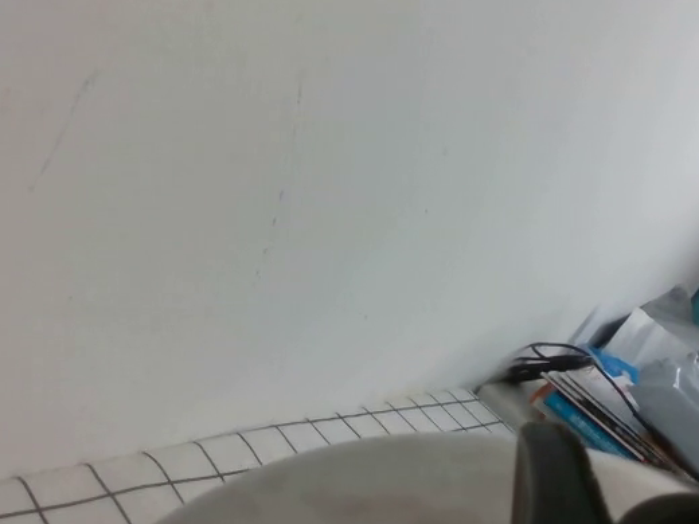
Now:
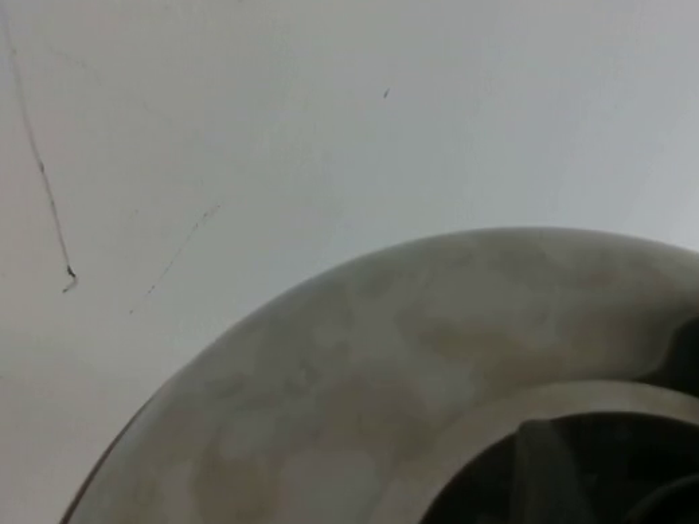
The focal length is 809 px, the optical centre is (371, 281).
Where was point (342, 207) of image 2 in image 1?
[238, 54]
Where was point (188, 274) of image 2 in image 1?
[85, 143]
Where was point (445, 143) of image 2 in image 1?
out of view
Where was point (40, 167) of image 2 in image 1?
out of view
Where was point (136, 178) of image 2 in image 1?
out of view
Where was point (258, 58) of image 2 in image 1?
out of view
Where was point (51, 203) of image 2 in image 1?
out of view
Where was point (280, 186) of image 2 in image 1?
[162, 40]
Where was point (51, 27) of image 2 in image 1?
out of view
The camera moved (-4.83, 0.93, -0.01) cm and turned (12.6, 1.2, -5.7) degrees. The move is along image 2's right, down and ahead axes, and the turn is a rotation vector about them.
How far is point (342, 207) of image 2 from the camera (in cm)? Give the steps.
Match in image 1: (238, 54)
Lens distortion: small
Corrected for the turn = (238, 54) rotated by (-12.6, -1.2, 5.7) degrees = (240, 225)
Shift in x = 240 - 342 = -102 px
Pixels from centre = 240 - 371 = -131 px
Depth = (focal length * move right - pixels from centre * move ahead) / shift = (809 * (-4.83) - (-131) * (-0.01)) / (-102) = (-3907.47 - 1.31) / (-102) = -3908.78 / (-102) = 38.3 cm
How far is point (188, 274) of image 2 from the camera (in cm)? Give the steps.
Match in image 1: (85, 143)
Lens distortion: small
Corrected for the turn = (85, 143) rotated by (-12.6, -1.2, 5.7) degrees = (77, 293)
Shift in x = 77 - 188 = -111 px
Pixels from centre = 77 - 371 = -294 px
Depth = (focal length * move right - pixels from centre * move ahead) / shift = (809 * (-4.83) - (-294) * (-0.01)) / (-111) = (-3907.47 - 2.94) / (-111) = -3910.41 / (-111) = 35.2 cm
